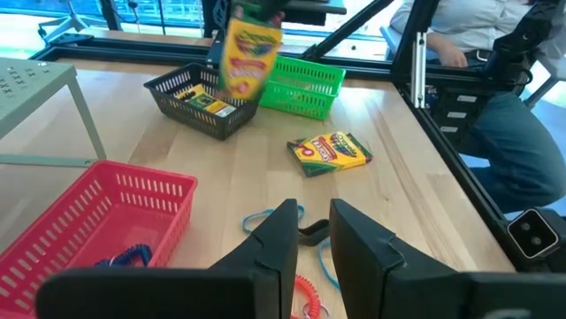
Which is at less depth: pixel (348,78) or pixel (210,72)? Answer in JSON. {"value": "pixel (210,72)"}
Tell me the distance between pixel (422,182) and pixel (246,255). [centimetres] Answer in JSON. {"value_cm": 40.2}
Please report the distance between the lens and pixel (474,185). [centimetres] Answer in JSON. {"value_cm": 41.2}
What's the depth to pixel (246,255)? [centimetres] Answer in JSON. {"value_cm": 6.3}
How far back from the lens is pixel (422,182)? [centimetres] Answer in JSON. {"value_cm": 40.9}
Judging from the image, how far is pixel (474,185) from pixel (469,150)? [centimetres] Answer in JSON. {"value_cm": 76.7}
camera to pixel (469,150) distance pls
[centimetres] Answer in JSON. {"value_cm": 105.7}
